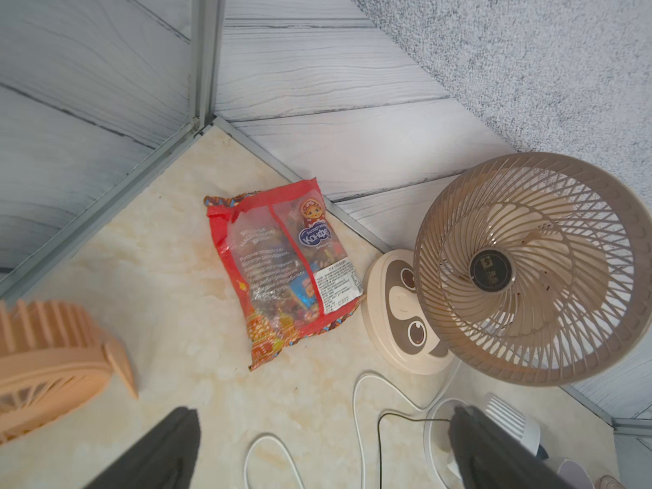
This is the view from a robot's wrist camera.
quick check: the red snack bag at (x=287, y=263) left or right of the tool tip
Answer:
The red snack bag at (x=287, y=263) lies to the gripper's left.
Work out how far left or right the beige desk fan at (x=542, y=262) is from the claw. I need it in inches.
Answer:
With respect to the gripper tips, the lateral displacement of the beige desk fan at (x=542, y=262) is 9.5 inches right.
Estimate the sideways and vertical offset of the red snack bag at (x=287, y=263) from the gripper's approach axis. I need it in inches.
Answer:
In the gripper's frame, pointing the fingers straight at the red snack bag at (x=287, y=263) calls for a shift of 1.3 inches left and 3.9 inches down.
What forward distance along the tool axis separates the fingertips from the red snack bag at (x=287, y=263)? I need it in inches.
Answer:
The red snack bag at (x=287, y=263) lies ahead of the gripper tips, along the gripper axis, by 10.5 inches.
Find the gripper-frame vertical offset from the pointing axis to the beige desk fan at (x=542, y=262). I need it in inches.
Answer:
The TCP, moving up or down in the gripper's own frame to center on the beige desk fan at (x=542, y=262), needs to go 2.0 inches down.
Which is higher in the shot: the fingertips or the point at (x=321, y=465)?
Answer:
The fingertips are higher in the shot.
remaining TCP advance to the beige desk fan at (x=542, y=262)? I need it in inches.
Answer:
Along where the gripper points, the separation between its tips and the beige desk fan at (x=542, y=262) is 7.3 inches.
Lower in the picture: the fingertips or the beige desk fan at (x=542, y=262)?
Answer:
The fingertips are lower in the picture.
